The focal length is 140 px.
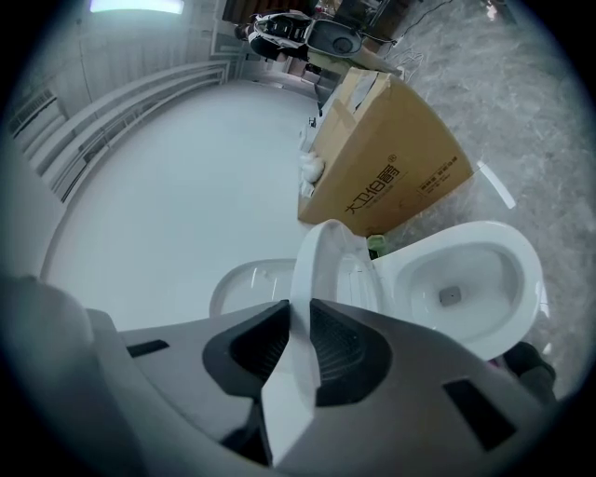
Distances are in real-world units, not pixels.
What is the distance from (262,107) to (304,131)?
122.8cm

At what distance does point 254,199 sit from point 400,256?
2.734 feet

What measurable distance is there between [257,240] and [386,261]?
624 mm

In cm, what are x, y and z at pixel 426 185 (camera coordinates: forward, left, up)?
(52.5, -61.7, 23.8)

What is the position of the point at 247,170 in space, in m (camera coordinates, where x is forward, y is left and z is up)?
(0.968, 0.398, 0.488)

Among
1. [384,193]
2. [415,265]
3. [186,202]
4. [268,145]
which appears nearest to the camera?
[415,265]

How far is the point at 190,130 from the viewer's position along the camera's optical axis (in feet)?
3.274

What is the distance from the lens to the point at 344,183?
59.6 cm

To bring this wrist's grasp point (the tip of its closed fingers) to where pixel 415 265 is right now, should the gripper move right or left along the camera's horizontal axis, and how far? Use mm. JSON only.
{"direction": "right", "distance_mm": 359}

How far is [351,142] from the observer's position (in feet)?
1.416

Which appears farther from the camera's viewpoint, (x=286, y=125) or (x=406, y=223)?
(x=286, y=125)

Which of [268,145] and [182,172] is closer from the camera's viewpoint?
[182,172]

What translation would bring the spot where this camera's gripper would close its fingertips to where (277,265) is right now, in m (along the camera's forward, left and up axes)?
(0.396, 0.074, -0.058)

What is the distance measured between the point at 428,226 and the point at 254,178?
3.849 feet

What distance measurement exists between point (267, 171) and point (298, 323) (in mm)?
1104

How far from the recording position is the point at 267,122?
1.420 meters

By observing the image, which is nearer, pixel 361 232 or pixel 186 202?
pixel 186 202

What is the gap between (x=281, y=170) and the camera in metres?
1.078

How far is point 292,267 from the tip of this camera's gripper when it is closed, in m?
0.416

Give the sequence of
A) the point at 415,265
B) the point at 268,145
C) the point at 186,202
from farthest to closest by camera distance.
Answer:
the point at 268,145 → the point at 186,202 → the point at 415,265

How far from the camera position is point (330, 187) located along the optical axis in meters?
0.627

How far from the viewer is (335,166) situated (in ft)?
1.735

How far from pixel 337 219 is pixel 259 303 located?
63.4cm

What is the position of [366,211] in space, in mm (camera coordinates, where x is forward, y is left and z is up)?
(754, -379, 130)

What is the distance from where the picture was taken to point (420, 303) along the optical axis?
1.286 feet

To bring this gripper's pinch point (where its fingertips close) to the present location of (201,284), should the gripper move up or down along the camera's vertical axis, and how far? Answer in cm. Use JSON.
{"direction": "down", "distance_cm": 18.5}

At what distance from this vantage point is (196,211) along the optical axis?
713mm
